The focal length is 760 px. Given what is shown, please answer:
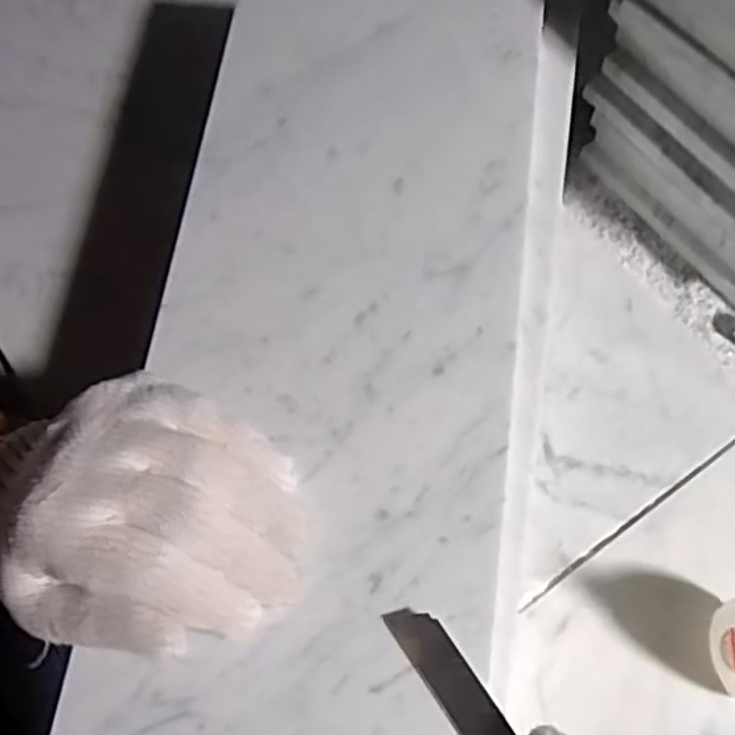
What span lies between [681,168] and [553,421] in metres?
0.151

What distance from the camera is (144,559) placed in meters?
0.239

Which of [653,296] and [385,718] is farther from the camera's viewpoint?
[653,296]

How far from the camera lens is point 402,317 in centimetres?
32.0

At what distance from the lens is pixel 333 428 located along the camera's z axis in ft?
0.996

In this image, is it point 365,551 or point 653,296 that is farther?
point 653,296

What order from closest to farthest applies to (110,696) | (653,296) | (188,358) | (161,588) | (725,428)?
(161,588) → (110,696) → (188,358) → (725,428) → (653,296)

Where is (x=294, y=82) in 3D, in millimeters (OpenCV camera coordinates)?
(-36, -136, 382)

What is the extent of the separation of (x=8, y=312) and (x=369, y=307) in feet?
0.732

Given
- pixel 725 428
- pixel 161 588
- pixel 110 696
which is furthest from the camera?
pixel 725 428

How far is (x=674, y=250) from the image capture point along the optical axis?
440mm

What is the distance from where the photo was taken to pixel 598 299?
1.373 ft

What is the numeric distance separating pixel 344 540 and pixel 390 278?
11.4cm

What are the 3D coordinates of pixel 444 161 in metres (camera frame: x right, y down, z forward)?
(0.035, -0.092, 0.355)

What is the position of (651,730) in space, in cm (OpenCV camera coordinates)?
(12.8, 16.5, 32.9)

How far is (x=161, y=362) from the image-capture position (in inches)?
12.39

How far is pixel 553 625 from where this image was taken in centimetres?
35.0

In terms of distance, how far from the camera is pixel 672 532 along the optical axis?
14.33 inches

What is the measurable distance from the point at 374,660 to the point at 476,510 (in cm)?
6.7

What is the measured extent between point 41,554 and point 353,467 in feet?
0.379

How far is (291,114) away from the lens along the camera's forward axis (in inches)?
14.60

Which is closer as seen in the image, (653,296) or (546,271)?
(546,271)

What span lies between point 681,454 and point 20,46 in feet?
1.592
